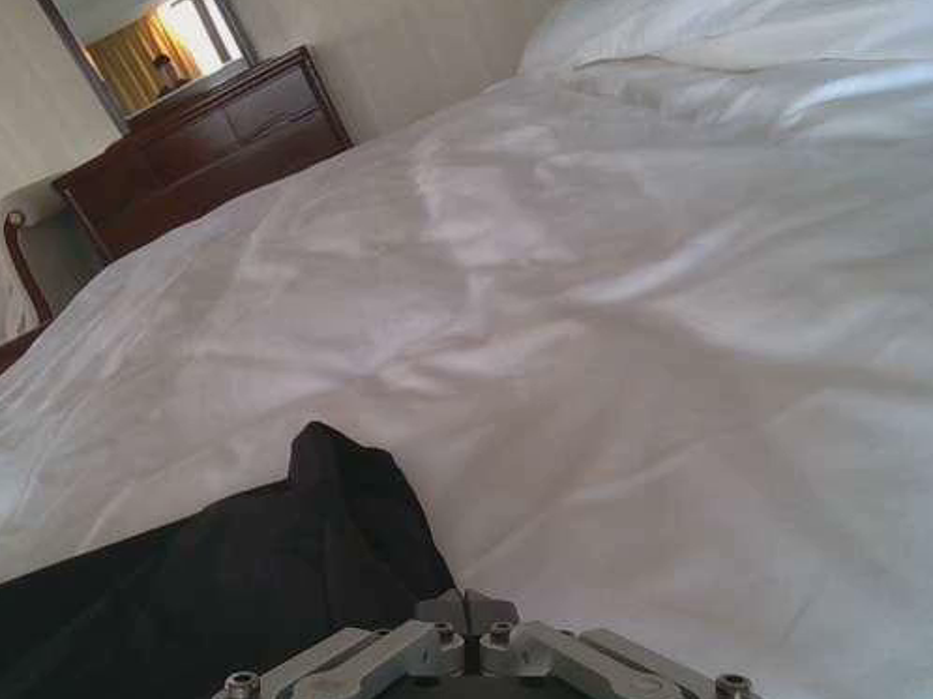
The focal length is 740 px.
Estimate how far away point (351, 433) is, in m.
0.455
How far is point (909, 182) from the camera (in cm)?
38.4
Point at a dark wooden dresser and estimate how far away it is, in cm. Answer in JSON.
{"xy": [266, 124], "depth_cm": 291.6}
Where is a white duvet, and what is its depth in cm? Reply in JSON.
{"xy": [679, 327], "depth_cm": 37.4}
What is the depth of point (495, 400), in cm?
40.7
